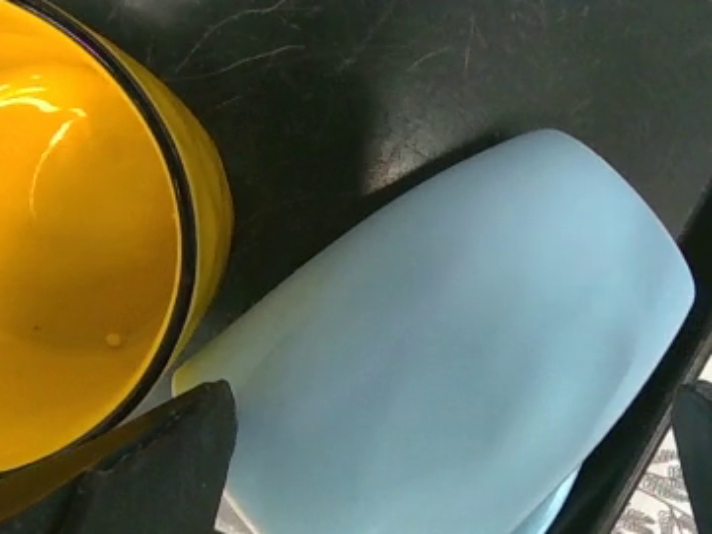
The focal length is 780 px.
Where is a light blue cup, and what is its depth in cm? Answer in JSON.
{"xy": [432, 375], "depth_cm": 15.6}
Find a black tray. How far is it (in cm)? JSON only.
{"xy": [369, 2], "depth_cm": 21.2}
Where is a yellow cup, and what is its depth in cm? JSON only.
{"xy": [28, 203], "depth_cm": 19.9}
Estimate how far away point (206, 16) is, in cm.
20.6
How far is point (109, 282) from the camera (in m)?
0.20
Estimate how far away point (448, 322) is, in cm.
15.9
